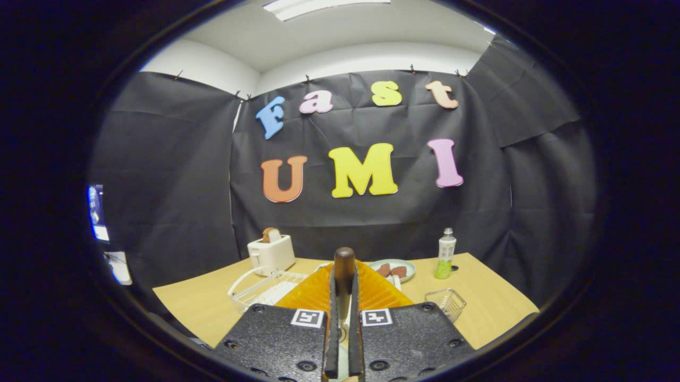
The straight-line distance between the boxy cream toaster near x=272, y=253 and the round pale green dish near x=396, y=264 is 51.9 cm.
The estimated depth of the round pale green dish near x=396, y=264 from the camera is 66.5 cm.
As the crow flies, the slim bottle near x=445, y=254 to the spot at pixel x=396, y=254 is 41.4 cm.
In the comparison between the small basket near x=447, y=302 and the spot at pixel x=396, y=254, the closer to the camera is the small basket near x=447, y=302.
